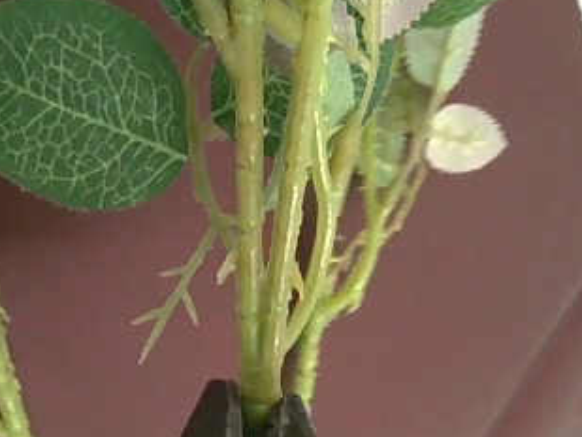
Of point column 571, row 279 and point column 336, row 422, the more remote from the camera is point column 571, row 279.
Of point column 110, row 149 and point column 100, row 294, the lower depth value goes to point column 110, row 149.
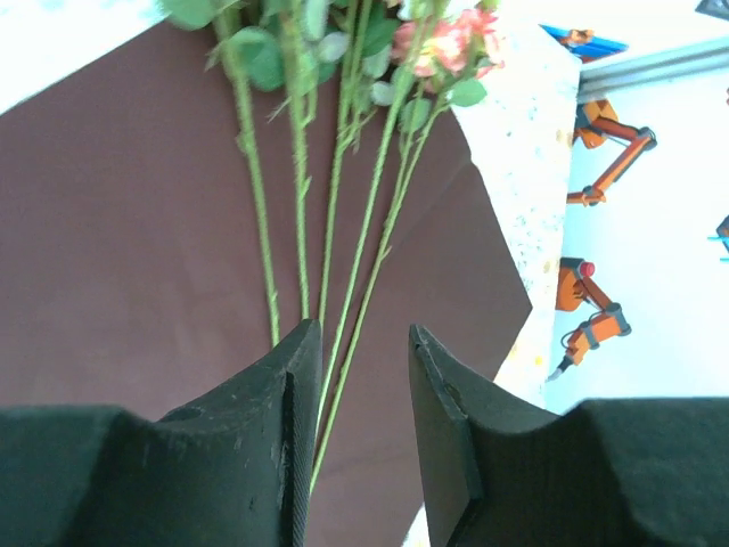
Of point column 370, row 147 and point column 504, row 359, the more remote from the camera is point column 504, row 359.
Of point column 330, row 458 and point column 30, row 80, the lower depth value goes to point column 30, row 80.
